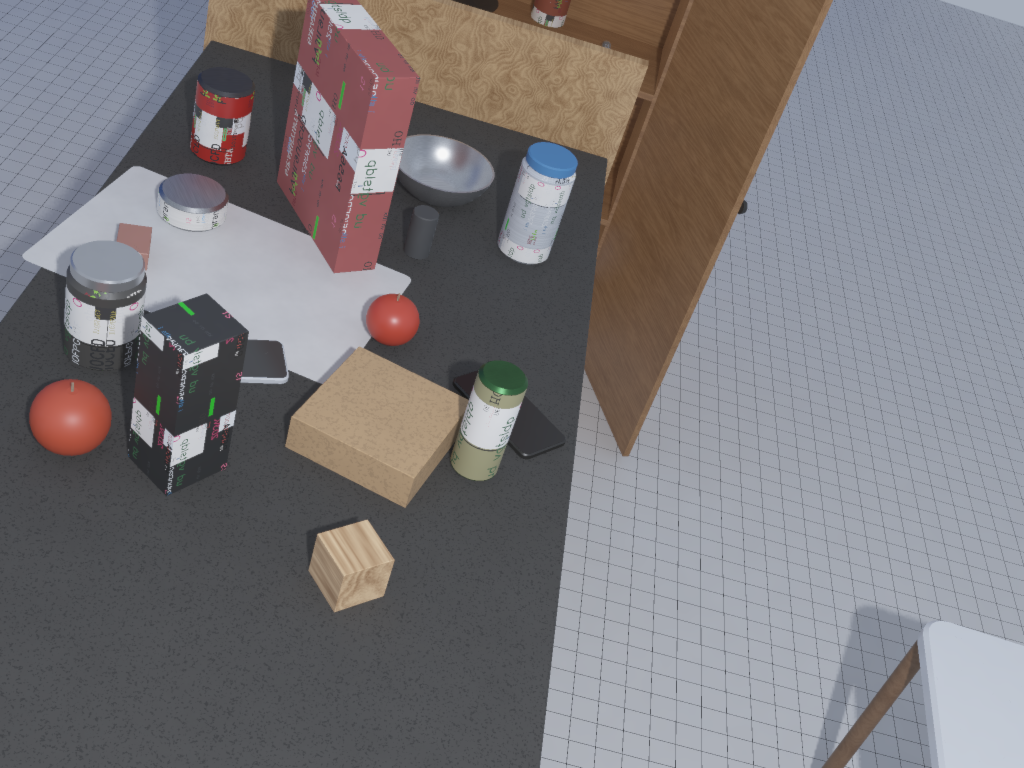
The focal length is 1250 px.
Query: What would a ruler say the jar located at <104, 305> is, lengthwise? Tell me briefly.
Result: I'd say 0.14 metres.
Query: Is the can located at <488, 420>'s width bigger than 0.028 metres? (yes/no)
Result: yes
Query: Tell me the width of the jar located at <104, 305> in the real world. Tell me briefly.
Result: Around 0.08 metres, I'd say.
Query: Distance of the can located at <488, 420> from the lens? Tell me briefly.
Result: I'd estimate 1.29 metres.
